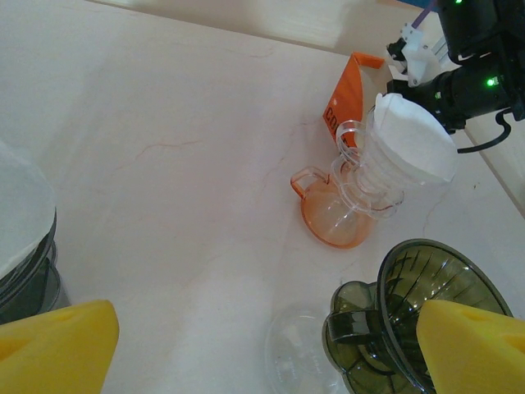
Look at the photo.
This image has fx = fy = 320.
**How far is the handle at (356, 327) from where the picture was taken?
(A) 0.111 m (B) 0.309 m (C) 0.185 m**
(C)

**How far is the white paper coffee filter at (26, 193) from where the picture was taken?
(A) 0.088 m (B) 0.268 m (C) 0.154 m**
(C)

